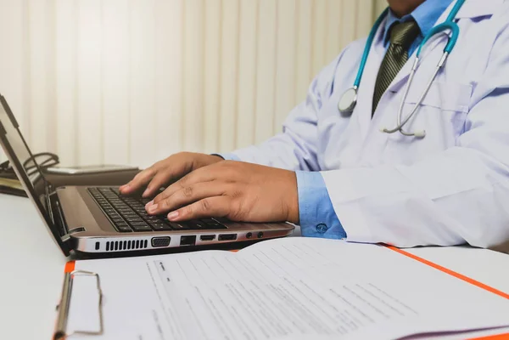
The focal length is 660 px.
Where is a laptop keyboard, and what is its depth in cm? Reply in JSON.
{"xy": [138, 216], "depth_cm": 79.6}
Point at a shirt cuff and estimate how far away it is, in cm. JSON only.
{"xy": [316, 207], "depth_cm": 80.9}
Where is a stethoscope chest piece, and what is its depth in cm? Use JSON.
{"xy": [348, 102], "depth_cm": 112.5}
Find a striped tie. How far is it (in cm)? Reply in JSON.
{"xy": [394, 56], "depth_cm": 109.3}
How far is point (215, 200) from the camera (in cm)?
78.9
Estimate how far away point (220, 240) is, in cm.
74.4
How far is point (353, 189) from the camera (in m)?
0.80
